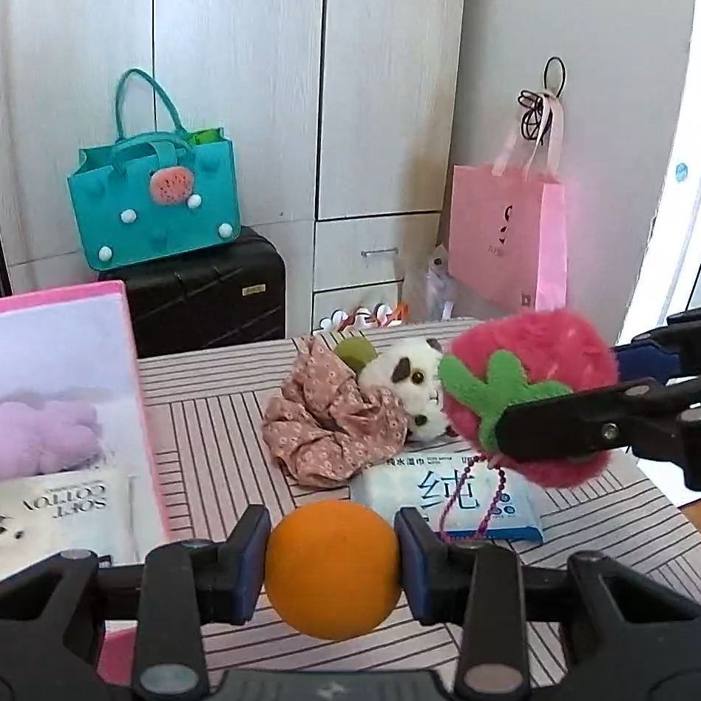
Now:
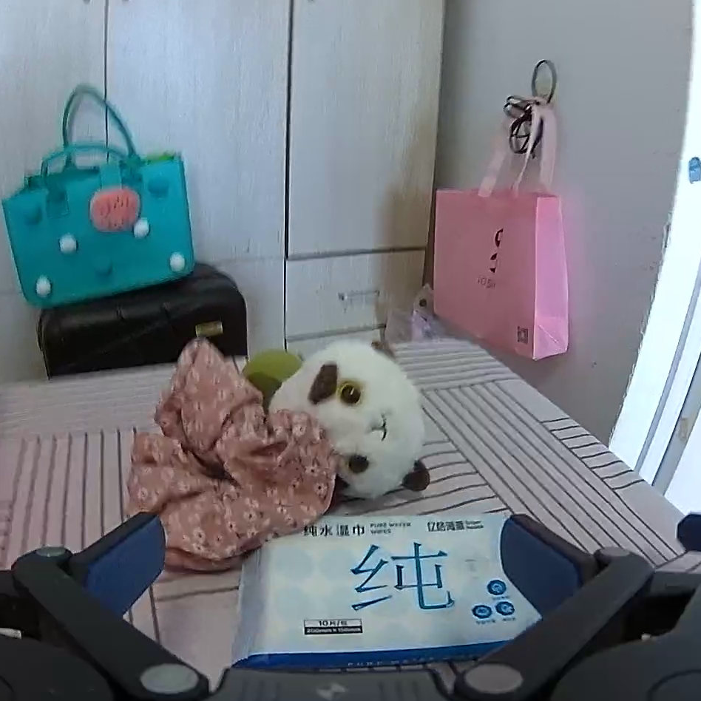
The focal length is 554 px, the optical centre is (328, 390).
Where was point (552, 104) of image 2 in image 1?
[561, 98]
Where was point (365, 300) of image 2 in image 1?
[385, 257]
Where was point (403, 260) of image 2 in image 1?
[420, 222]
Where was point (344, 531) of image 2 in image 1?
[411, 462]
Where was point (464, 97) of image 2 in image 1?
[480, 78]
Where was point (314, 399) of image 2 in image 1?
[394, 380]
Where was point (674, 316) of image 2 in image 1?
[656, 293]
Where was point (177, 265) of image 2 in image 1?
[225, 232]
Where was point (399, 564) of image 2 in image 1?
[446, 482]
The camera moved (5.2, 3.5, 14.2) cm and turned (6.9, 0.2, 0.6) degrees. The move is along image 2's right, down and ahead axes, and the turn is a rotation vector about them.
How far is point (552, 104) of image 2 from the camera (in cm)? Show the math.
Same point in image 1: (561, 98)
Lens distortion: too large to triangulate
Depth ≈ 79.0 cm
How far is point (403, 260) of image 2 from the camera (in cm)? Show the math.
Same point in image 1: (420, 222)
Lens distortion: too large to triangulate
Depth ≈ 125.0 cm
